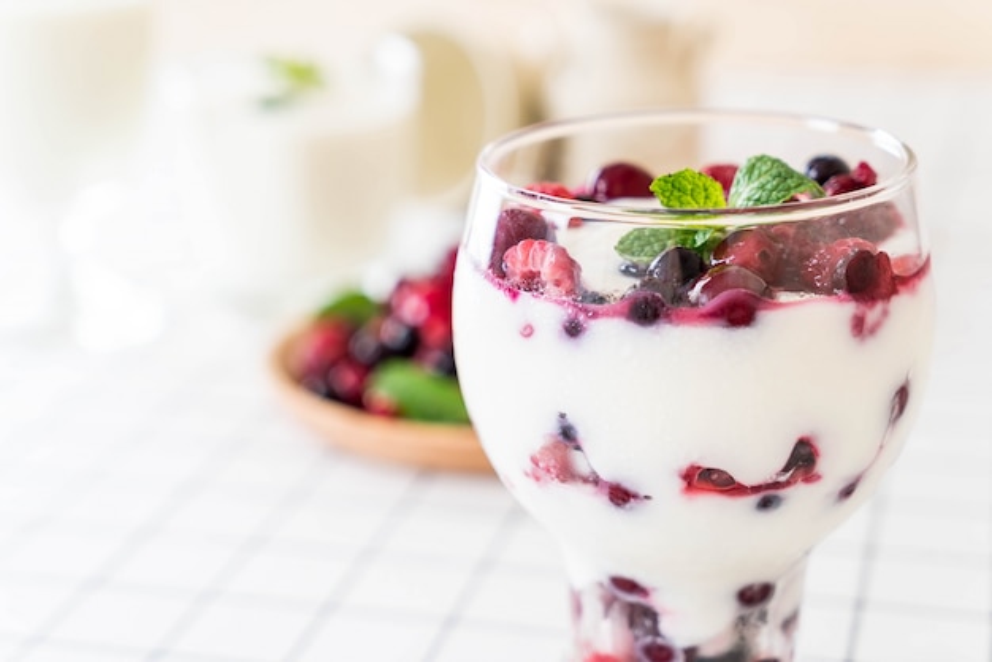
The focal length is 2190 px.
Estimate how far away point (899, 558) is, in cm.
55.6
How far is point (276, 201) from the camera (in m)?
0.80
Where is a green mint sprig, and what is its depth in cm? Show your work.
Position in the image: (677, 198)
Edges: (628, 260), (717, 181)
Apparent size = sqrt((717 - 628)**2 + (260 - 181)**2) = 119 px
Actual size ~ 2.4 cm
Depth = focal length * actual size / apparent size = 2190 * 2.4 / 119 = 44.2 cm
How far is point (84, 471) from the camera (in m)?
0.64
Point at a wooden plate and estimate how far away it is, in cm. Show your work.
Position in the image: (374, 426)
Edges: (273, 380), (490, 471)
Apparent size = sqrt((490 - 273)**2 + (471 - 380)**2) = 235 px
Actual size ~ 6.6 cm
Depth = focal length * actual size / apparent size = 2190 * 6.6 / 235 = 61.5 cm
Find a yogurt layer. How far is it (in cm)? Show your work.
Position in the image: (691, 437)
Edges: (477, 428), (905, 437)
Apparent size = sqrt((905 - 477)**2 + (437 - 428)**2) = 428 px
Actual size ~ 8.5 cm
Depth = focal length * actual size / apparent size = 2190 * 8.5 / 428 = 43.5 cm
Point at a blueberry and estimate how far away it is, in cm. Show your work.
Position in the image: (672, 273)
Edges: (645, 289), (698, 254)
Apparent size = sqrt((698 - 645)**2 + (289 - 254)**2) = 64 px
Actual size ~ 1.2 cm
Depth = focal length * actual size / apparent size = 2190 * 1.2 / 64 = 41.1 cm
